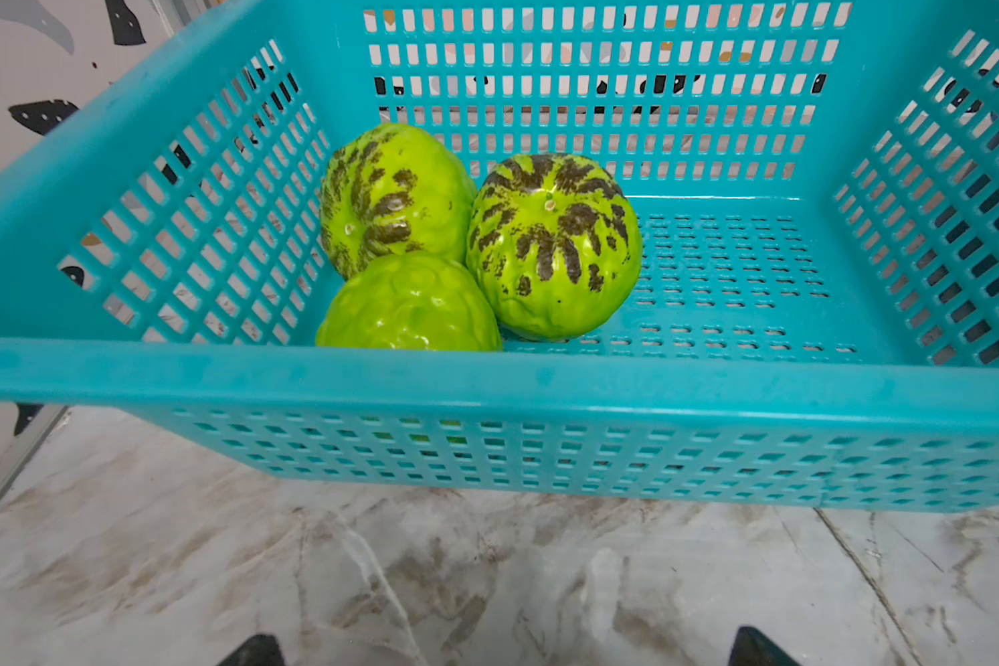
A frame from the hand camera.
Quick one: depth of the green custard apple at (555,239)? approx. 16.5 cm
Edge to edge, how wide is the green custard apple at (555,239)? approx. 6.9 cm
